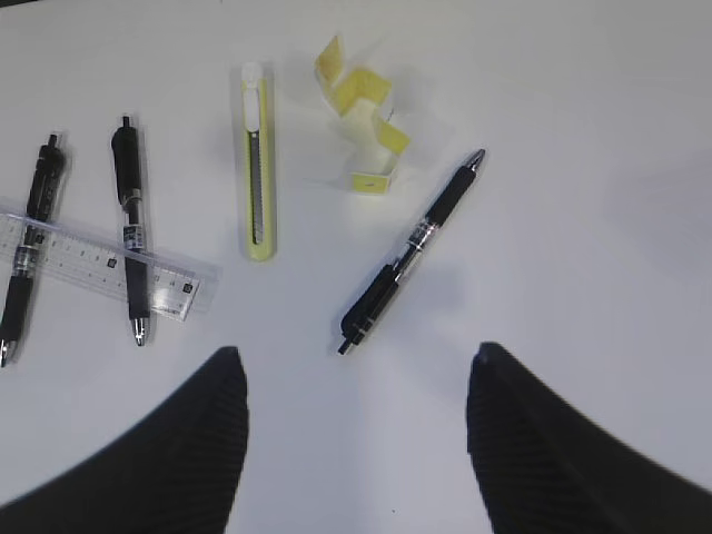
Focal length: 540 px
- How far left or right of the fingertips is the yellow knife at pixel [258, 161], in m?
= 0.054 to the left
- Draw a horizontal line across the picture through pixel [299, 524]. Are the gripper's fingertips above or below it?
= Above
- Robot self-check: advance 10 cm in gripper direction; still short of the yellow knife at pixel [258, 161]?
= Yep
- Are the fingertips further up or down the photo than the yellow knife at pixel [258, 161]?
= Down
